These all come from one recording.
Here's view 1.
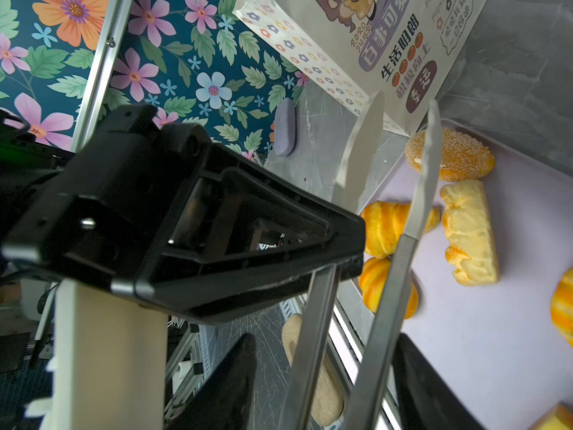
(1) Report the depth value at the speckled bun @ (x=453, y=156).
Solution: 10.2 inches
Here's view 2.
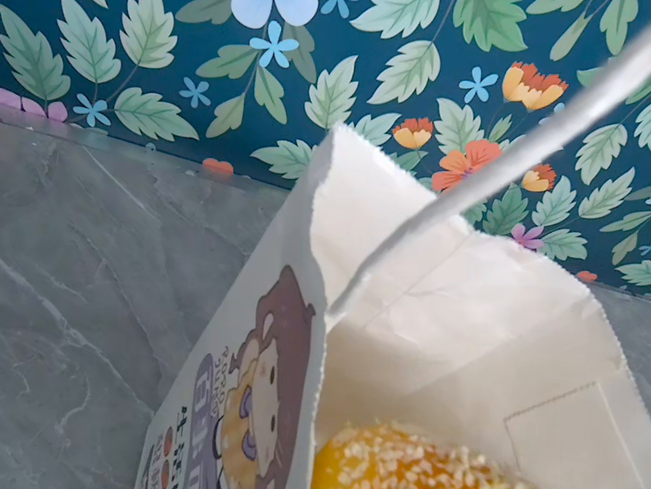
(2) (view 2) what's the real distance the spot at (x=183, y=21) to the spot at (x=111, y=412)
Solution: 11.7 inches
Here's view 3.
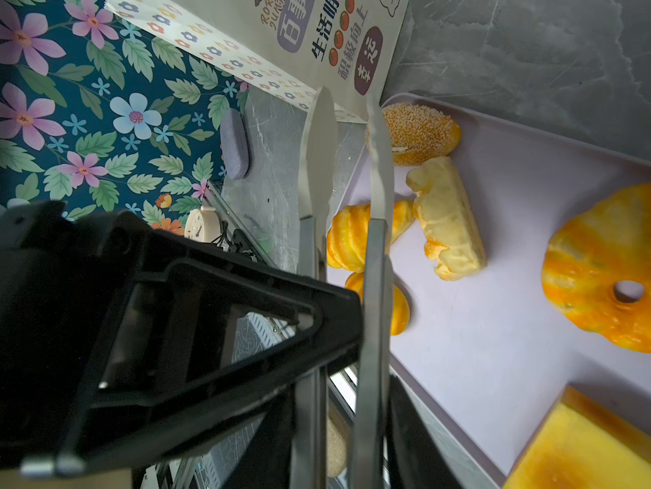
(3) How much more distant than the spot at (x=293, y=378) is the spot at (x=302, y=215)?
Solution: 1.3 inches
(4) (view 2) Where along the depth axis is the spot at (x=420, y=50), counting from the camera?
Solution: 18.0 inches
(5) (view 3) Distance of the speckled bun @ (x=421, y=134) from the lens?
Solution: 10.5 inches
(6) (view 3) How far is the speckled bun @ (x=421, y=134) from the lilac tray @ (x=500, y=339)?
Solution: 7.8 inches
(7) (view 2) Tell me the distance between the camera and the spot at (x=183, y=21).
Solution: 17.2 inches
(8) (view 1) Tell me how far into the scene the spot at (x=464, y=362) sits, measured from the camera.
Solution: 10.0 inches
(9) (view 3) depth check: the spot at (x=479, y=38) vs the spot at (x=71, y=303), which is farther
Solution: the spot at (x=479, y=38)
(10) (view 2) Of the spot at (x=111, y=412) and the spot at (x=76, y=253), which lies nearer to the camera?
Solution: the spot at (x=111, y=412)
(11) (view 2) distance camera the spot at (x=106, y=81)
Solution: 18.6 inches
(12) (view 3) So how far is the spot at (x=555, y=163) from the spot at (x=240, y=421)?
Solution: 11.3 inches
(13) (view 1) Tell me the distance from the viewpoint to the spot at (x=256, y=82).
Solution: 26.9 inches
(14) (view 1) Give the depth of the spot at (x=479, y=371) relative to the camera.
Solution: 9.5 inches
